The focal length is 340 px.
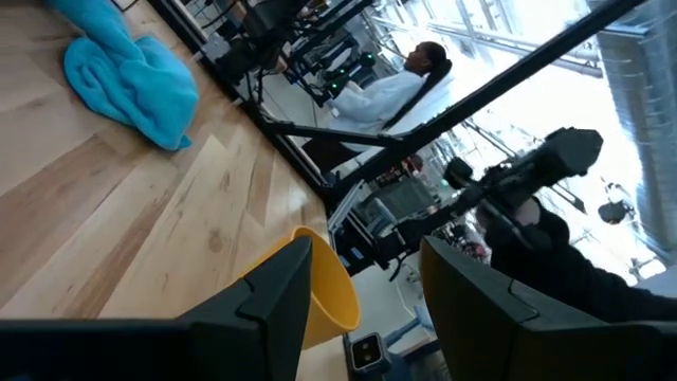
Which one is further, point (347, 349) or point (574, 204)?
point (574, 204)

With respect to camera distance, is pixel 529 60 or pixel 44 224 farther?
pixel 529 60

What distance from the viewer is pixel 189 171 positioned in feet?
1.355

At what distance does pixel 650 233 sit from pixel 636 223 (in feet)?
0.805

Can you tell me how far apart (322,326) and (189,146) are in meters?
0.294

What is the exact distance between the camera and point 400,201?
2795 mm

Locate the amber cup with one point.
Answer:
(323, 291)

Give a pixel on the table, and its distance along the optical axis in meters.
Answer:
(116,222), 0.278 meters

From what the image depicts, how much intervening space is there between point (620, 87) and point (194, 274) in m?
3.257

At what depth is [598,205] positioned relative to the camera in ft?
12.354

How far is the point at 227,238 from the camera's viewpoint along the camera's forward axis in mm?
405

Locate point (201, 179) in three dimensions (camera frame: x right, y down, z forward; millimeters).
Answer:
(-174, -18, 427)

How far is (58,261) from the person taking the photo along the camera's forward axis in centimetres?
22.0

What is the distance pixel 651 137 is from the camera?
102.42 inches

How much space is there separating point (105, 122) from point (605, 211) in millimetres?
4596

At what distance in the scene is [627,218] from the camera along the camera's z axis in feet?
11.705

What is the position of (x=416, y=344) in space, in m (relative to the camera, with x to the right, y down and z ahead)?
(0.361, 0.722, 1.632)

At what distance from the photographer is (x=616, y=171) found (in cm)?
347.0

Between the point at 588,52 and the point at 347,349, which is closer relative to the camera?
the point at 347,349
